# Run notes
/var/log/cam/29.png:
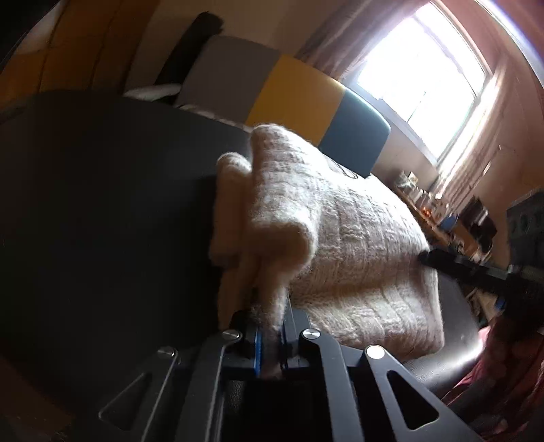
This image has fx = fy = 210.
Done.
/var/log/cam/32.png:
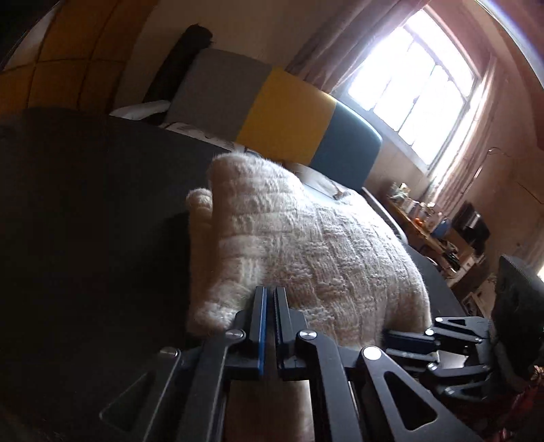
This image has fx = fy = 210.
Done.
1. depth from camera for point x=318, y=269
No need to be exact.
14 cm
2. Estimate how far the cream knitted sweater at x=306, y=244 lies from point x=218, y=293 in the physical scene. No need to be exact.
7 cm
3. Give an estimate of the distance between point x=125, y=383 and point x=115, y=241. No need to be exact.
11 cm
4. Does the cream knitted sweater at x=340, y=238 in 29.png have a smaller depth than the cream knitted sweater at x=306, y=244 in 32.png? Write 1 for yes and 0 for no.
1
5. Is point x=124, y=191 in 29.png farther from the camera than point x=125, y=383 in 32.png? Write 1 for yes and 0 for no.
1
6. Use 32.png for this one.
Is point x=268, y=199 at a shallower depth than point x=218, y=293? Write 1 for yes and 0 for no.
0
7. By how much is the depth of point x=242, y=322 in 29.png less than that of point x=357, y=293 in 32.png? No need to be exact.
5 cm
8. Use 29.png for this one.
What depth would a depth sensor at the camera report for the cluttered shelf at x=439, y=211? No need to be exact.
128 cm
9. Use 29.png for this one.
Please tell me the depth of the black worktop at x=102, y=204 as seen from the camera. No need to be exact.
12 cm
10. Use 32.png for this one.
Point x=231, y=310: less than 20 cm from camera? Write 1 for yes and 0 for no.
1
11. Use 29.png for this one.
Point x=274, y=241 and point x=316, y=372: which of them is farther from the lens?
point x=274, y=241
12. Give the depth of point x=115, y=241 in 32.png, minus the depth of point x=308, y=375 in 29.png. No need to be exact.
7 cm
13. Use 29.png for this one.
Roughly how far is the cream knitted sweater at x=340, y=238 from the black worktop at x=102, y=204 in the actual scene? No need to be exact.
17 cm
